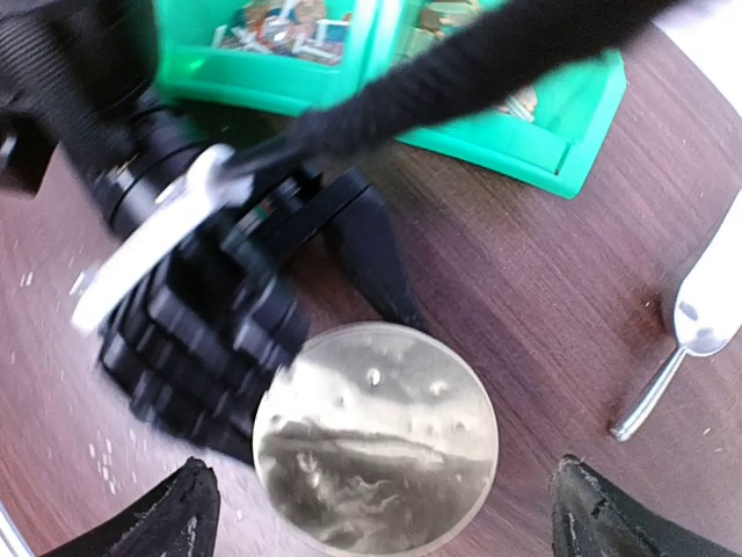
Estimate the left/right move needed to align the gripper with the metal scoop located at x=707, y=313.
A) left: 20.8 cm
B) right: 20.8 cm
B
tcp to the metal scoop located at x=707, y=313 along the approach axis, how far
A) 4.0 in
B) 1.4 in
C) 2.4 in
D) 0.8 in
A
